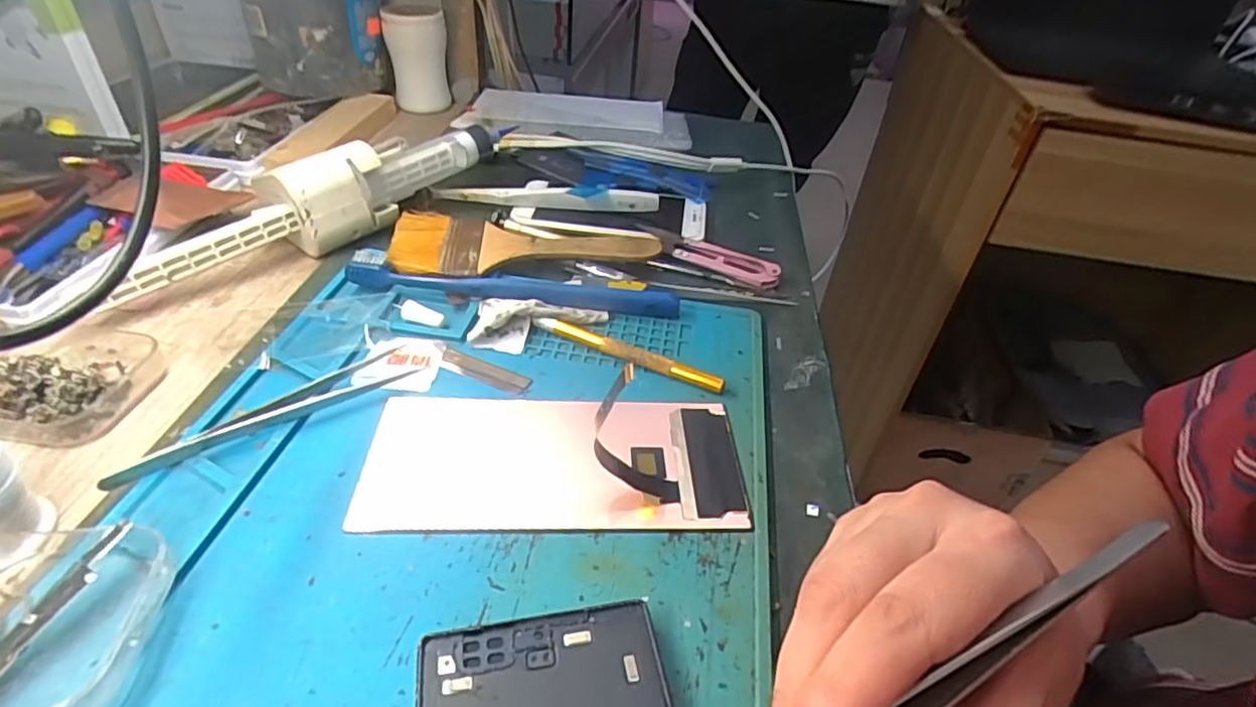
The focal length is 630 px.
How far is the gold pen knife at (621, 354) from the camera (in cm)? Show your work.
Edges: (533, 320), (726, 387)
Real size parallel to the image plane ≈ 10.7 cm
Size in pixels = √((726 - 533)² + (387 - 320)²) = 204 px
Distance from the camera = focal length × real size / size in pixels = 630 × 10.7 / 204 = 33.0 cm
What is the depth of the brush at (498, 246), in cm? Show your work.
Edges: (389, 241), (654, 256)
Real size parallel to the image plane ≈ 16.5 cm
Size in pixels = √((654 - 389)² + (256 - 241)²) = 265 px
Distance from the camera = focal length × real size / size in pixels = 630 × 16.5 / 265 = 39.2 cm
